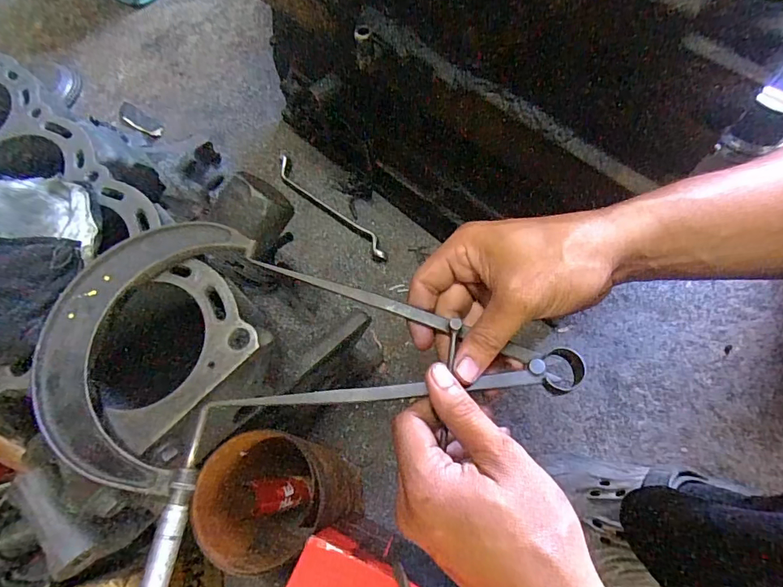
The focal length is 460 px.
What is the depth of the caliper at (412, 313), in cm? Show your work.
Opposite edges: (215, 406), (584, 365)
Actual size across the line of sight ≈ 22.7 cm
Size in the image = √((584 − 215)² + (406 − 365)²) = 371 px
Depth = focal length × actual size / size in the image = 460 × 22.7 / 371 = 28.1 cm
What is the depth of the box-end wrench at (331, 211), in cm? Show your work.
Opposite edges: (279, 163), (387, 260)
Actual size across the line of sight ≈ 20.3 cm
Size in the image = √((387 − 279)² + (260 − 163)²) = 145 px
Depth = focal length × actual size / size in the image = 460 × 20.3 / 145 = 64.4 cm
